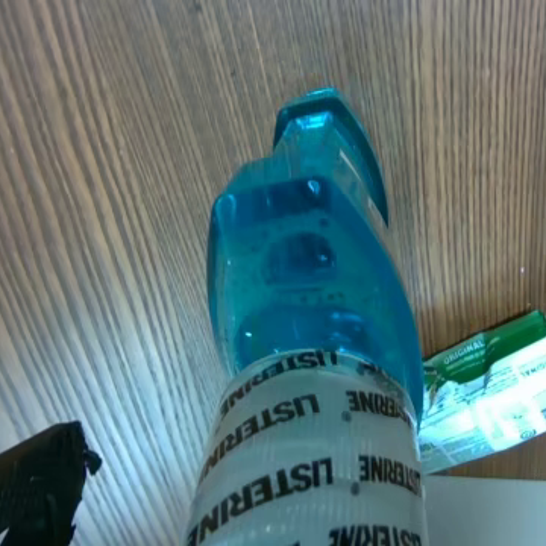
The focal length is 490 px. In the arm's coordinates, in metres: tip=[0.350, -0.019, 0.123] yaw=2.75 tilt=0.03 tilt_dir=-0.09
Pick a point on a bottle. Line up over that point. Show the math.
Bottle: pixel (310, 475)
Where the gripper would land: (331, 212)
Gap right in the picture ≈ 0.000 m
Gap up in the picture ≈ 0.027 m, after correcting for the viewing angle (in raw pixels, the point is below the landing spot)
Picture right, in the arm's axes = (cos(yaw), sin(yaw)) = (cos(2.75), sin(2.75)) = (-0.924, 0.382)
Picture up, in the arm's axes = (-sin(yaw), cos(yaw)) = (-0.382, -0.924)
Move = gap right · picture right + gap up · picture up = 0.000 · (-0.924, 0.382) + 0.027 · (-0.382, -0.924) = (-0.010, -0.025) m
Goal = tip + move = (0.350, -0.019) + (-0.010, -0.025) = (0.340, -0.044) m
Length of the move = √((-0.010)² + (-0.025)²) = 0.027 m
Lined up before moving (within 0.02 m)? 0.027 ≥ 0.02, so no
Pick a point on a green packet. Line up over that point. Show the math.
Green packet: pixel (501, 379)
Where the gripper would land: (331, 212)
Gap right in the picture ≈ 0.075 m
Gap up in the picture ≈ -0.064 m
Picture right, in the arm's axes = (cos(yaw), sin(yaw)) = (cos(2.75), sin(2.75)) = (-0.924, 0.382)
Picture up, in the arm's axes = (-sin(yaw), cos(yaw)) = (-0.382, -0.924)
Move = gap right · picture right + gap up · picture up = 0.075 · (-0.924, 0.382) + (-0.064) · (-0.382, -0.924) = (-0.045, 0.088) m
Goal = tip + move = (0.350, -0.019) + (-0.045, 0.088) = (0.305, 0.069) m
Length of the move = √((-0.045)² + 0.088²) = 0.099 m
Lined up before moving (within 0.02 m)? 0.099 ≥ 0.02, so no
